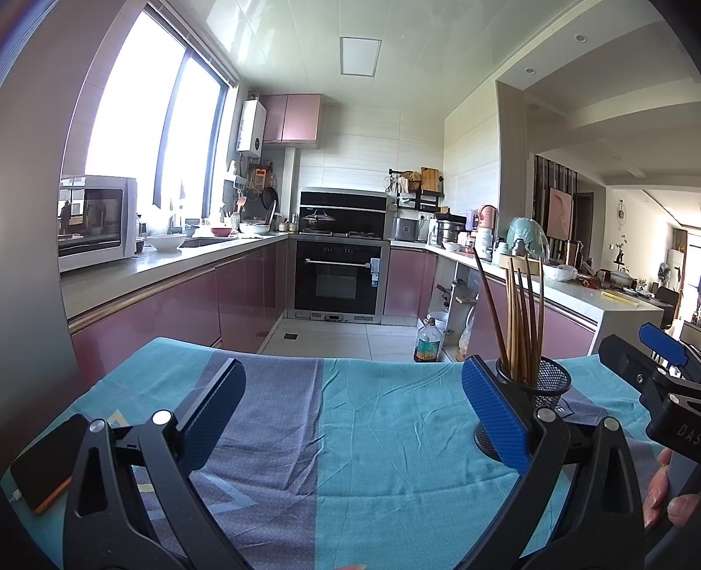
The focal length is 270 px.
**Question:** Please tell me the depth of pixel (242, 345) as seen from the camera.
Options: 132 centimeters | 73 centimeters | 23 centimeters | 41 centimeters
**Answer:** 132 centimeters

**Question:** Looking at this photo, is pixel (144, 205) farther from the camera than pixel (380, 147)?
Options: Yes | No
**Answer:** No

**Question:** What's the depth of pixel (462, 119) in this frame?
Options: 208 centimeters | 128 centimeters
**Answer:** 208 centimeters

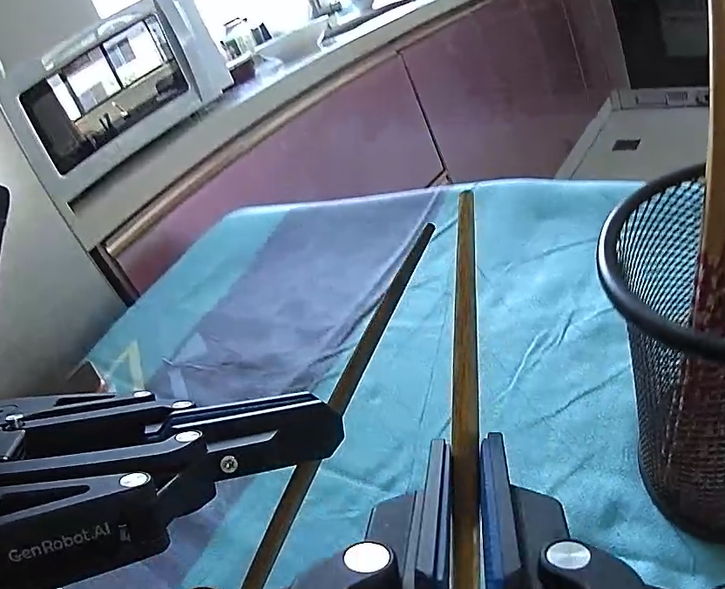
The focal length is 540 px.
**Question:** Please tell me the depth of pixel (347, 149) as seen from the camera.
Options: 95 centimeters | 196 centimeters
**Answer:** 95 centimeters

**Question:** Looking at this photo, is pixel (684, 100) farther from the camera than pixel (283, 143)?
Options: Yes | No
**Answer:** Yes

**Question:** What's the depth of pixel (33, 448) in this frame?
Options: 10 centimeters | 15 centimeters
**Answer:** 15 centimeters

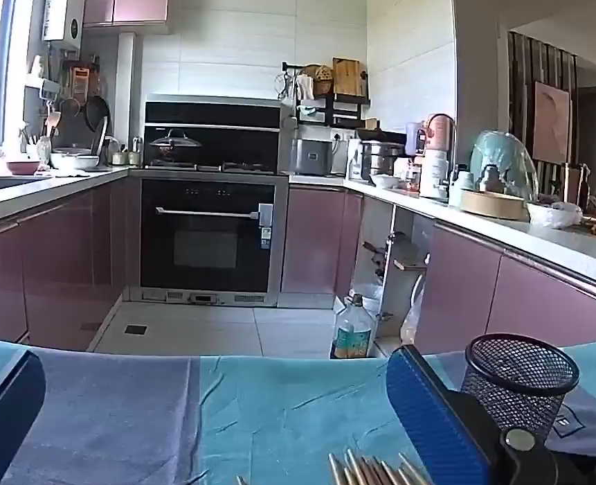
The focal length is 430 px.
**Question:** Please tell me the depth of pixel (347, 316) as seen from the camera.
Options: 86 centimeters | 391 centimeters | 184 centimeters | 834 centimeters
**Answer:** 184 centimeters

**Question:** Looking at this photo, is pixel (397, 32) farther from the camera than pixel (250, 398)?
Options: Yes | No
**Answer:** Yes

**Question:** What's the depth of pixel (39, 284) in this frame?
Options: 103 centimeters | 184 centimeters
**Answer:** 103 centimeters

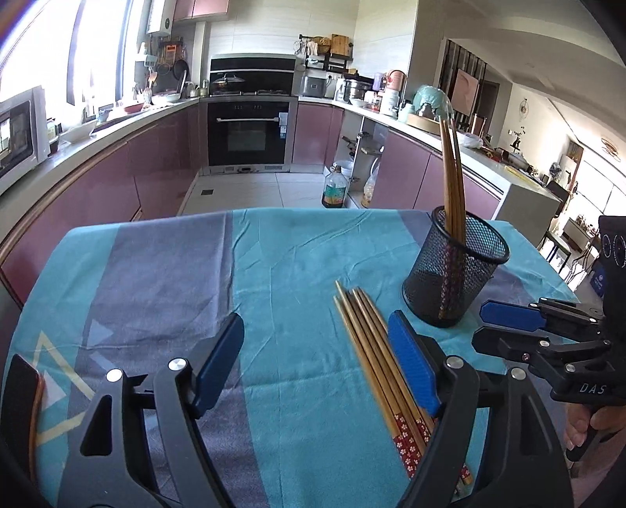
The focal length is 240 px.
**Question:** Please tell me the depth of pixel (223, 74) as seen from the camera.
Options: 178 centimeters | 124 centimeters
**Answer:** 178 centimeters

**Question:** Looking at this photo, is pixel (359, 250) farther from the camera than pixel (213, 387)?
Options: No | Yes
**Answer:** Yes

**Question:** What's the depth of pixel (304, 346) in this frame?
Options: 30 centimeters | 19 centimeters
**Answer:** 19 centimeters

